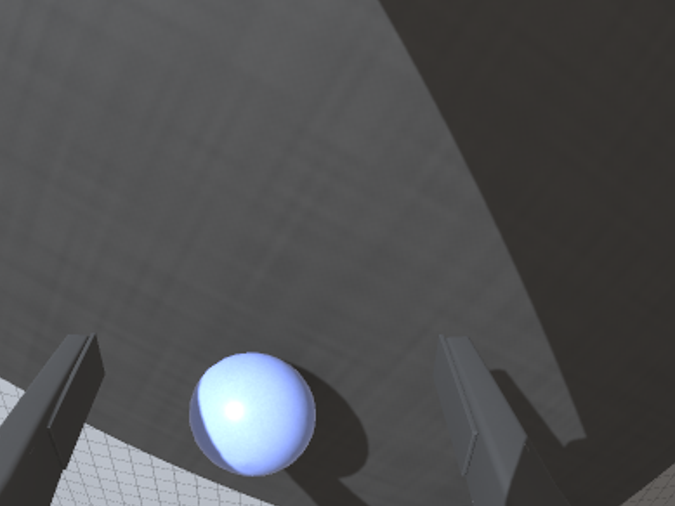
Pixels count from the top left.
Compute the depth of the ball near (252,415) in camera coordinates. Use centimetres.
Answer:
I'd say 15.7 cm.
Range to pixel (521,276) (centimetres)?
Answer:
Roughly 16.9 cm from the viewpoint.
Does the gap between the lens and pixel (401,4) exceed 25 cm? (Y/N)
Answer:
N.
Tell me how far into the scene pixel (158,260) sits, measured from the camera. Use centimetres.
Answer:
Depth: 17.0 cm.
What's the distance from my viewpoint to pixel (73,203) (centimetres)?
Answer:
Roughly 16.1 cm from the viewpoint.
